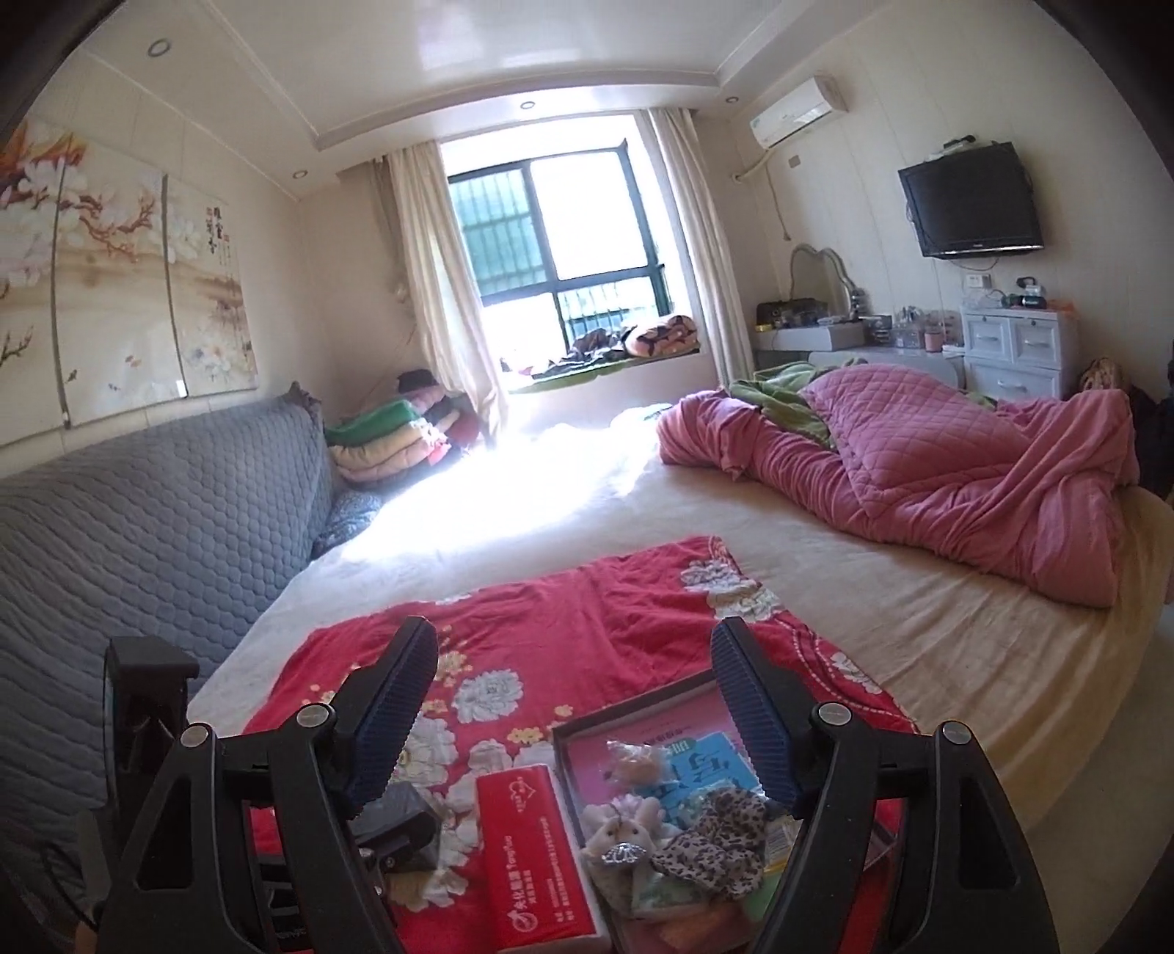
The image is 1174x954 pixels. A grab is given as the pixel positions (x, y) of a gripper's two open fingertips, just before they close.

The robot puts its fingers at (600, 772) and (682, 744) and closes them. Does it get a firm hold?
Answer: Yes

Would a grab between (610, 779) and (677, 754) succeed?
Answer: Yes

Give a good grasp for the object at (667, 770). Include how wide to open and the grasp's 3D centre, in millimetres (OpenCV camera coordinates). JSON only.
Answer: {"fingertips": [[608, 774], [679, 755]], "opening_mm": 75, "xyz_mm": [66, 265, 400]}

